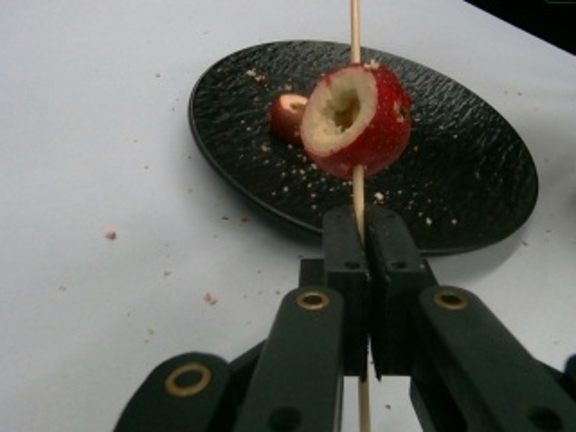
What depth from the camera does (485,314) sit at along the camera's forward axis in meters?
0.063

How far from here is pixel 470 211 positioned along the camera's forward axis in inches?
7.79

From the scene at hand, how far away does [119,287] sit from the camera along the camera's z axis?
161 mm

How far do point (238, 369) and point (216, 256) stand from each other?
11.3 centimetres

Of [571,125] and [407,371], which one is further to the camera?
[571,125]

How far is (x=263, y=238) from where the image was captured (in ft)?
0.614

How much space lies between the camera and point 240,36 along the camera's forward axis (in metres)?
0.338

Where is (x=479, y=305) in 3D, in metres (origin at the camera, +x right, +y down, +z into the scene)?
(0.034, 0.016, 0.066)

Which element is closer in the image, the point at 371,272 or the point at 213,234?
the point at 371,272

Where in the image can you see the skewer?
(357, 184)

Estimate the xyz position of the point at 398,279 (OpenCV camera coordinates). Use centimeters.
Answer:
(2.1, 1.2, 7.4)

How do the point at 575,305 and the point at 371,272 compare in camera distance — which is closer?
the point at 371,272

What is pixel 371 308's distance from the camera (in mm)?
81

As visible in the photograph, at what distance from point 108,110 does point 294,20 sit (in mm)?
224

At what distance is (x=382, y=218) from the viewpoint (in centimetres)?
9.5

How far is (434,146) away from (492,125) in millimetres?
49

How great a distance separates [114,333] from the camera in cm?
14.7

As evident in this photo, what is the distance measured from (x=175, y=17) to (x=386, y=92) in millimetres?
325
